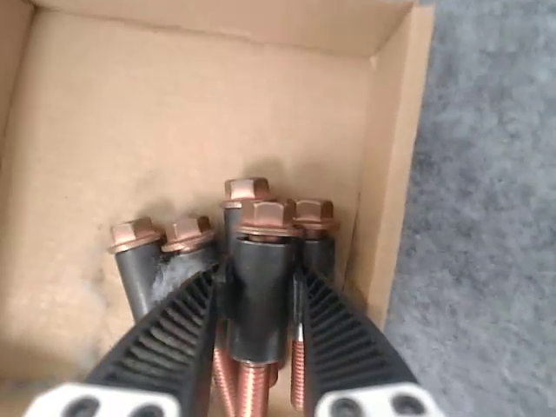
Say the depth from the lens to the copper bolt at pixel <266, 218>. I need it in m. 0.118 m
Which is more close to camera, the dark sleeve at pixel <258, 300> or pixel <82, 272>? the dark sleeve at pixel <258, 300>
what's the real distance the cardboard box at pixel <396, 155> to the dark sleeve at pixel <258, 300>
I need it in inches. 2.3 in
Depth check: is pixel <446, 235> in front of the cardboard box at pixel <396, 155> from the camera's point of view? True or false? false
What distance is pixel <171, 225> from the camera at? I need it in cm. 14.2 cm
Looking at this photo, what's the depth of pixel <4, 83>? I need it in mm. 143 mm
